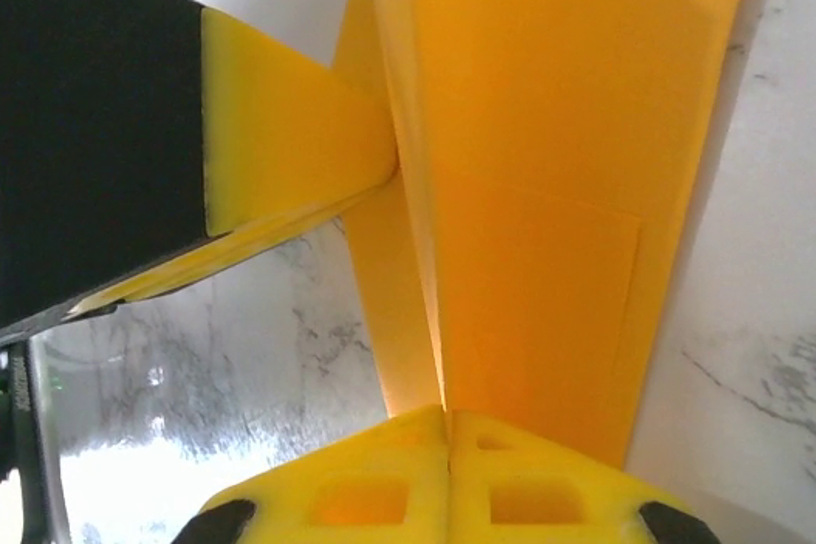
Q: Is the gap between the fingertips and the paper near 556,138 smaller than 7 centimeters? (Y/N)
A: Y.
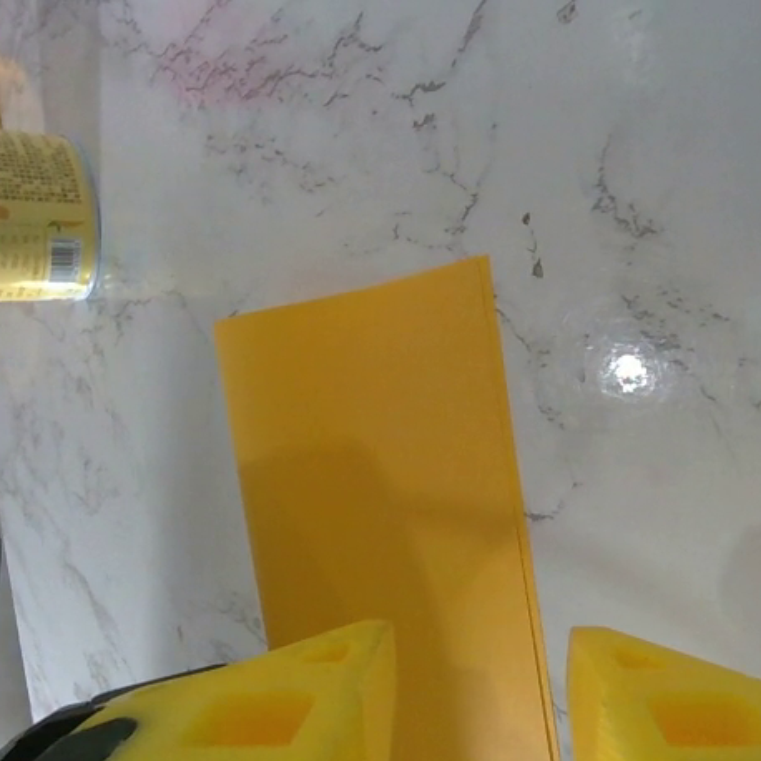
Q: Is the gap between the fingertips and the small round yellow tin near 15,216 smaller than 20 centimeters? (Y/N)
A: N.
